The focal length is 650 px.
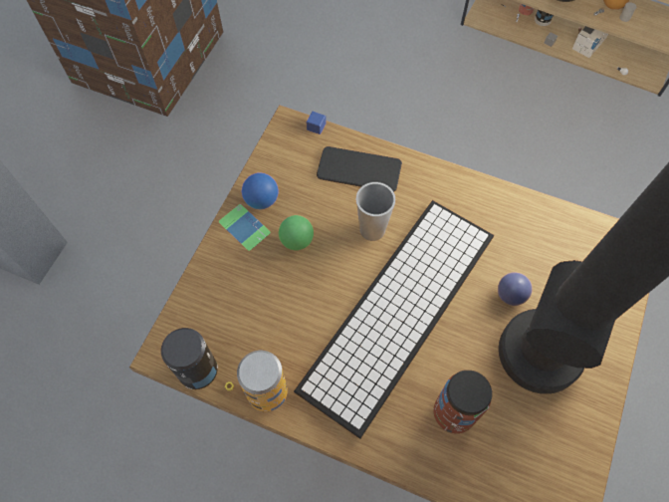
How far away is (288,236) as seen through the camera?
1123 mm

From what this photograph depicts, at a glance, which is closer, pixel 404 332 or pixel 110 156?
pixel 404 332

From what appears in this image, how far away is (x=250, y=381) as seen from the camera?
94.0cm

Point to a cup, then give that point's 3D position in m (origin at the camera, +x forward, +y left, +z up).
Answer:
[374, 203], at (1.152, -0.071, 0.084)

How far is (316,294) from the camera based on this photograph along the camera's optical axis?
1.132m

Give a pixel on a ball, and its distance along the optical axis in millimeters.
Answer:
(296, 232), 1119 millimeters

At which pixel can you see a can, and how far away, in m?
[262,380], 0.940 m

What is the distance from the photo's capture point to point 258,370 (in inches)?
37.31

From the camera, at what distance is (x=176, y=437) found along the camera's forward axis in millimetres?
1692

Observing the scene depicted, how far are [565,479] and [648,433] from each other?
0.846m

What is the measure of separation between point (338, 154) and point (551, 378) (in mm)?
558

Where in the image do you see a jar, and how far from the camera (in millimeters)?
(462, 401), 911 millimeters

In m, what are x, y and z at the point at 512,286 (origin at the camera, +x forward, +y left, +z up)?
(1.079, -0.295, -0.059)

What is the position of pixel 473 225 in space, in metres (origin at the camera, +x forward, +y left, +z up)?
(1.175, -0.251, 0.046)

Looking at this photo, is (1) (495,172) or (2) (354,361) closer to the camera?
(2) (354,361)

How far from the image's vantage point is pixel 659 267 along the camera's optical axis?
0.677 metres

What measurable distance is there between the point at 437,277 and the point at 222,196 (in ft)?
3.464

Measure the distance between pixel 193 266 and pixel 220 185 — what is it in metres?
0.913

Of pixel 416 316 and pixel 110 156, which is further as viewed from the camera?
pixel 110 156

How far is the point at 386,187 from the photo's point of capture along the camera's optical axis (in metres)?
1.101

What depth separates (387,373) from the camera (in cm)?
105.2
